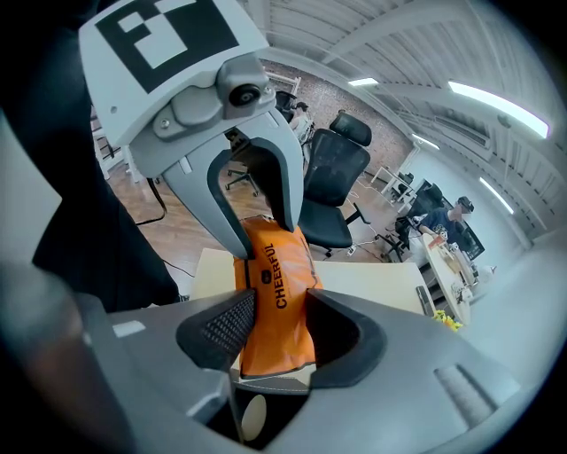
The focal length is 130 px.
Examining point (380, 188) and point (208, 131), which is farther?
point (380, 188)

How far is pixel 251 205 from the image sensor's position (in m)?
1.565

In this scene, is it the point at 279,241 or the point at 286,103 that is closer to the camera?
the point at 279,241

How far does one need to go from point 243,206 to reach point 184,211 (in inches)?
25.34

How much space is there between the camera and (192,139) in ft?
0.249

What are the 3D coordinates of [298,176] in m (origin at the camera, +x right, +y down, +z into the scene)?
(0.015, -0.044, 0.124)

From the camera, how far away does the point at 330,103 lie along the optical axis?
9.580 feet

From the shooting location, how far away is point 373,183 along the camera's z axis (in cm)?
383.3

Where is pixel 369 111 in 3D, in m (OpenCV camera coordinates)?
(2.607, -3.297, 2.853)

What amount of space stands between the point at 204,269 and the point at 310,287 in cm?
27.9

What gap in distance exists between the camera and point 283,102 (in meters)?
0.958

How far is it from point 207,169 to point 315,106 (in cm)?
448.7

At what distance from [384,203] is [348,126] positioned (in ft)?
10.537

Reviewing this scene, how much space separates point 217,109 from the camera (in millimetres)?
67

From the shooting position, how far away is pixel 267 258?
0.102 meters

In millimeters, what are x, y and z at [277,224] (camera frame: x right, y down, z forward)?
(-5, 3, 139)

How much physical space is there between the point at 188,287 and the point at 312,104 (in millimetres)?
4660

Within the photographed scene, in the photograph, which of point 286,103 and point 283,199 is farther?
point 286,103

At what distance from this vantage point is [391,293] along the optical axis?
1.194 feet

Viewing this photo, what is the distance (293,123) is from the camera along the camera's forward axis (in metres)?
1.944

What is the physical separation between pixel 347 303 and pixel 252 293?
60 mm

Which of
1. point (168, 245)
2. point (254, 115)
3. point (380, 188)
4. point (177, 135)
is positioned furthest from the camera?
point (380, 188)

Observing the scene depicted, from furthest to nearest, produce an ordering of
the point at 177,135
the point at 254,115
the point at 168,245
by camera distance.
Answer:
1. the point at 168,245
2. the point at 254,115
3. the point at 177,135
